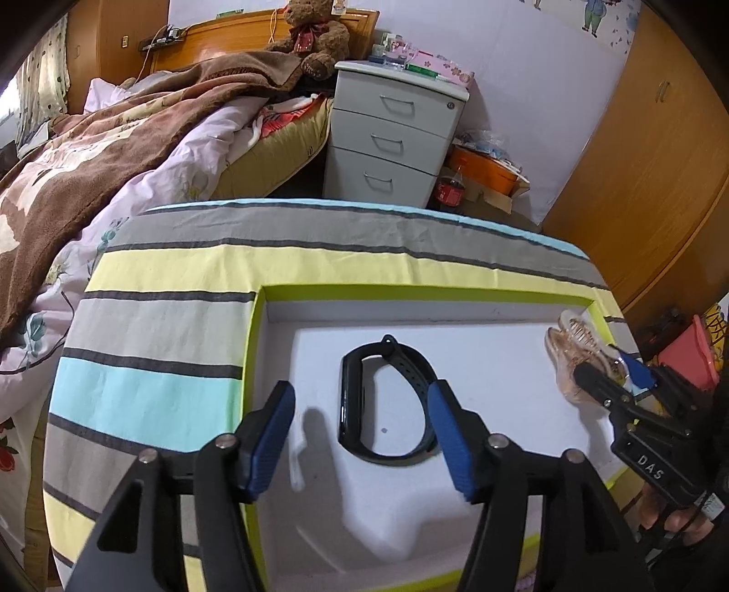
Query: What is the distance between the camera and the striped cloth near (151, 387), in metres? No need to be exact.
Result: 0.12m
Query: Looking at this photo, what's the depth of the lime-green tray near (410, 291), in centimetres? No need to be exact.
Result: 16cm
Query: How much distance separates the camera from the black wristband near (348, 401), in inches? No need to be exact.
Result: 5in
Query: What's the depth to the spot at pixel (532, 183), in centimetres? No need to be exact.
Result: 106cm
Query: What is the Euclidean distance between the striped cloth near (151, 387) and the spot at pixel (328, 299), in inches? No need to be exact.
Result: 5in
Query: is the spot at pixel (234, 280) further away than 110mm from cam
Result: Yes
